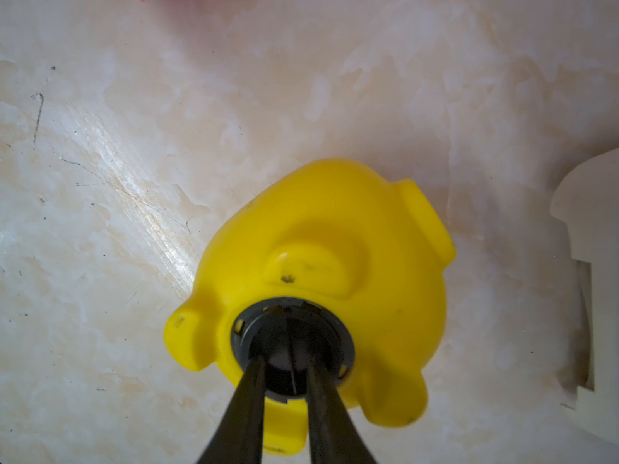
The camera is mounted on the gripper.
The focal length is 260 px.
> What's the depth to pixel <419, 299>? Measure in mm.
99 mm
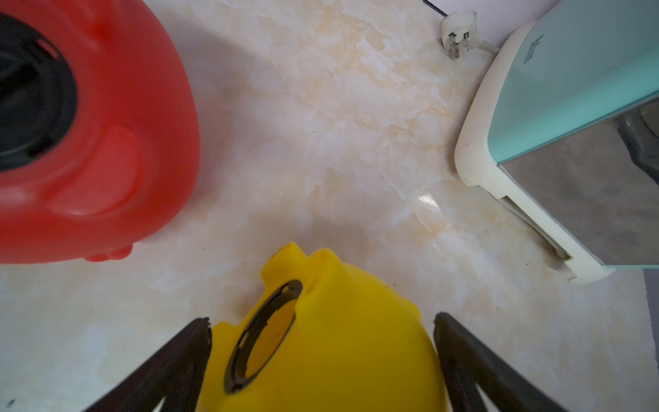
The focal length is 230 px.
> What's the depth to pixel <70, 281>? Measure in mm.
131 mm
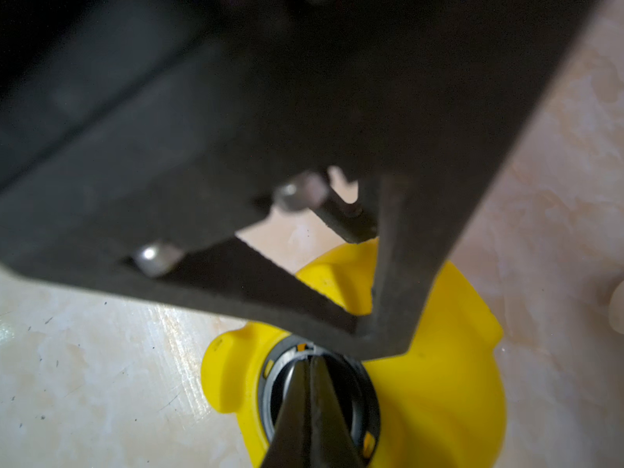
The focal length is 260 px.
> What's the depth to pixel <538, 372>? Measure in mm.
179 mm
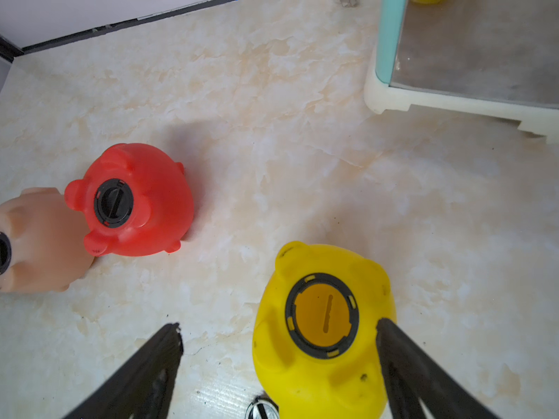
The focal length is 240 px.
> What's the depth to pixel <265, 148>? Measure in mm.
296 mm
